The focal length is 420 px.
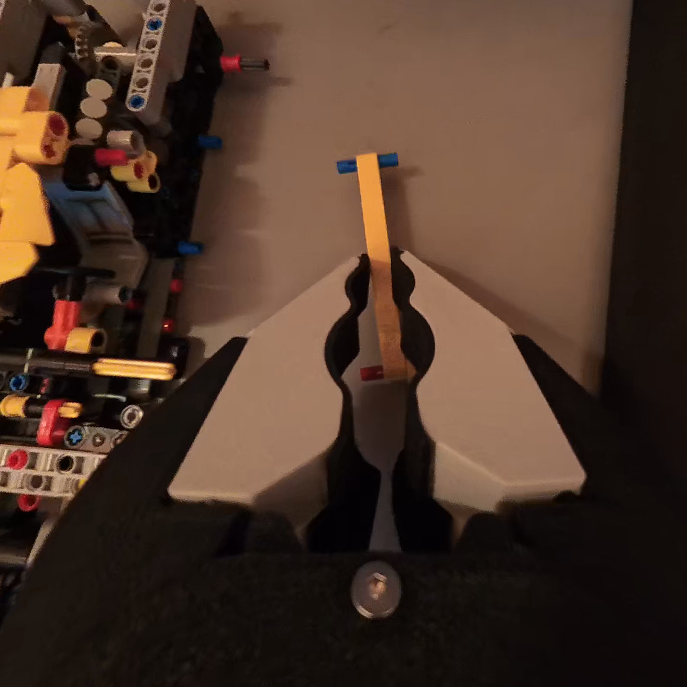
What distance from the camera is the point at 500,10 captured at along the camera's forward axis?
0.541ft

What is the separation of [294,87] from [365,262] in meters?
0.11

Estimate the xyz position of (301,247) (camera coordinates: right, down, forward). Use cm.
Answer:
(-1.6, -4.0, 17.1)

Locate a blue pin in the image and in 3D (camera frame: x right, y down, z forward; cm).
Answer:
[389,161], at (1.8, -7.1, 15.4)

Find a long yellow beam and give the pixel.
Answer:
[377,255]

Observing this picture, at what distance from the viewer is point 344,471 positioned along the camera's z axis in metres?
0.08

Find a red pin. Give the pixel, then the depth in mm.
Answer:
(371, 373), 149 mm

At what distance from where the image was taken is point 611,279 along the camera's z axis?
0.14 metres

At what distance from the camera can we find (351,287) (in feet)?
0.38

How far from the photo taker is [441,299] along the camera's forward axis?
4.14 inches

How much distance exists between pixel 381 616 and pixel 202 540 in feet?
0.09

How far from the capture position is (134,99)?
14.4 cm

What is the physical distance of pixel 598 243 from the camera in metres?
0.15

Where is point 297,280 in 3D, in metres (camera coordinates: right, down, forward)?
(-0.017, -0.026, 0.170)

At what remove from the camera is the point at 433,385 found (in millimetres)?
83

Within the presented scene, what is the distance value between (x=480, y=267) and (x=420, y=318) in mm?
69

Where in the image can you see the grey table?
[482, 65]
